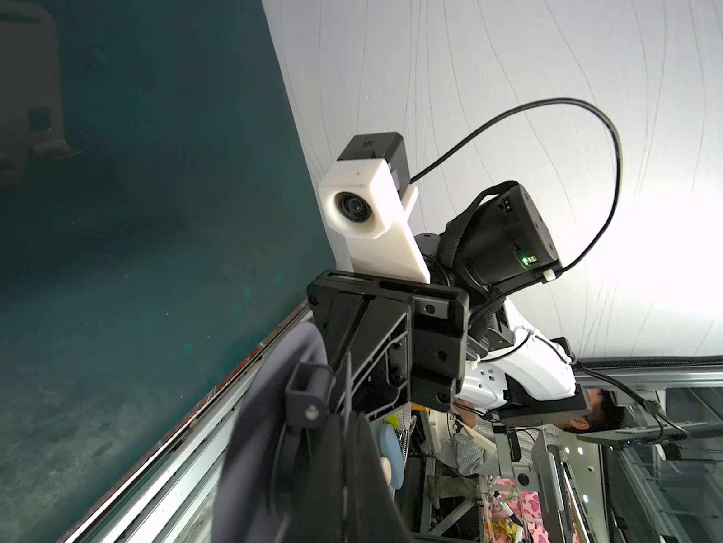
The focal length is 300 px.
If I drew a straight line from the spot at pixel (295, 28) to the spot at pixel (264, 86), how long would it be (metres)?
0.185 meters
If I drew a straight line from the spot at pixel (151, 393) to the spot at pixel (126, 225), how long would it be (metres)?
0.151 meters
If I drew a straight line from the spot at pixel (670, 201) to the spot at pixel (90, 66), how long would it be (metres)?
0.840 meters
Please determine whether the spot at pixel (264, 86) is closer to the camera than the spot at pixel (126, 225). True or false?
False
ok so the spot at pixel (151, 393) and the spot at pixel (295, 28), which one is further away from the camera in this shot
The spot at pixel (295, 28)
